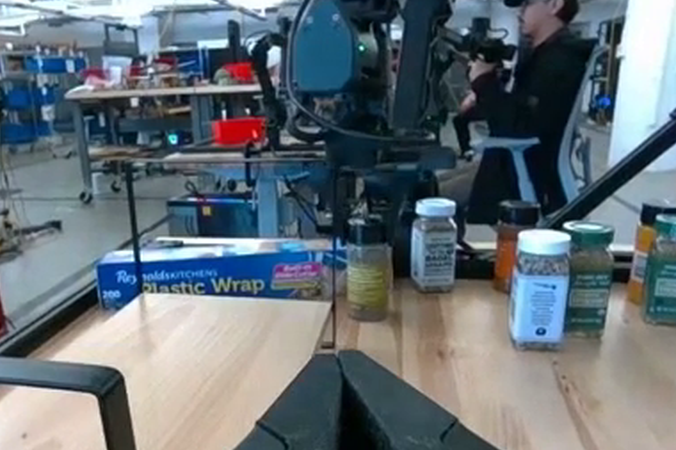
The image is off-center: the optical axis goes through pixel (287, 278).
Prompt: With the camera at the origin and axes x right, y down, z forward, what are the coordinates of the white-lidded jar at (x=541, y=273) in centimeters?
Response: (22.8, -0.3, 51.5)

